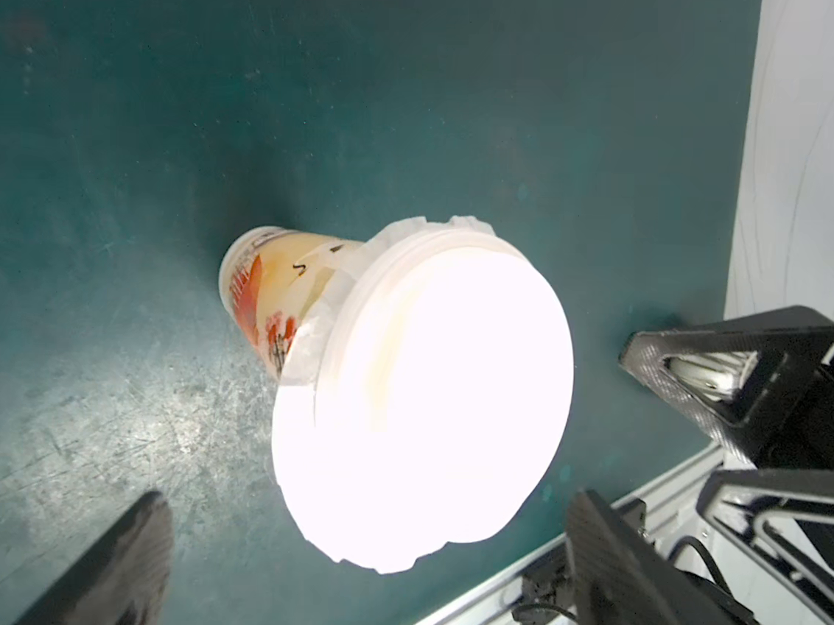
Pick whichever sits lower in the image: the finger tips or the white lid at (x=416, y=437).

In the image, the finger tips appear lower than the white lid at (x=416, y=437).

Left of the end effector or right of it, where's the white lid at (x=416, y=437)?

Right, no doubt.

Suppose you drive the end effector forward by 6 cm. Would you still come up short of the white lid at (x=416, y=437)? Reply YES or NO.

NO

